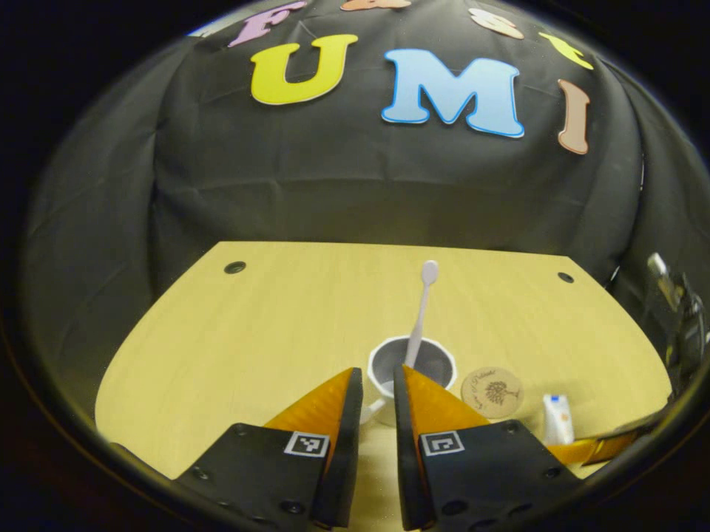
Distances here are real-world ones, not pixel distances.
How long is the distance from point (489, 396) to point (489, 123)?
2.283 ft

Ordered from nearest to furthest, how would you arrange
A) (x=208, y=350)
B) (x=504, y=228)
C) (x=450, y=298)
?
1. (x=208, y=350)
2. (x=450, y=298)
3. (x=504, y=228)

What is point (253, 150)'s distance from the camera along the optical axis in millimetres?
597

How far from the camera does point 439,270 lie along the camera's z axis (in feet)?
1.799

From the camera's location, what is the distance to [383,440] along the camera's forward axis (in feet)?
0.663

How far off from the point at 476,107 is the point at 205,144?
84.6 cm

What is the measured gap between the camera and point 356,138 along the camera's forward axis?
1.815ft

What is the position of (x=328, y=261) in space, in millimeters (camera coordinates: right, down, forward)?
(-68, -14, 590)

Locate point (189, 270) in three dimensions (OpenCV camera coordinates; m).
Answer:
(-0.469, 0.010, 0.551)

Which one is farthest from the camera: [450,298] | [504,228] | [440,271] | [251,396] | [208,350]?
[504,228]

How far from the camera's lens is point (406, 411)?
3.58 inches

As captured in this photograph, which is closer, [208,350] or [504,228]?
[208,350]

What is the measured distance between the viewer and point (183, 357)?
0.294 meters

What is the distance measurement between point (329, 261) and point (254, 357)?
0.331m

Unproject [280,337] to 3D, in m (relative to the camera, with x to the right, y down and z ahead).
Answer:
(-0.124, 0.132, 0.360)

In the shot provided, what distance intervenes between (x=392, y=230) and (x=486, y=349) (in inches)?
18.15

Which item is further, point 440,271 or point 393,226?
point 393,226

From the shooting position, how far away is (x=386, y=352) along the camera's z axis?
22.2 cm

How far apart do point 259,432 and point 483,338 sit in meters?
0.384

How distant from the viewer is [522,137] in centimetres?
44.0

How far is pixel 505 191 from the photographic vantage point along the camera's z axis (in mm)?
551

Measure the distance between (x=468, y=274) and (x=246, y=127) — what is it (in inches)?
31.48
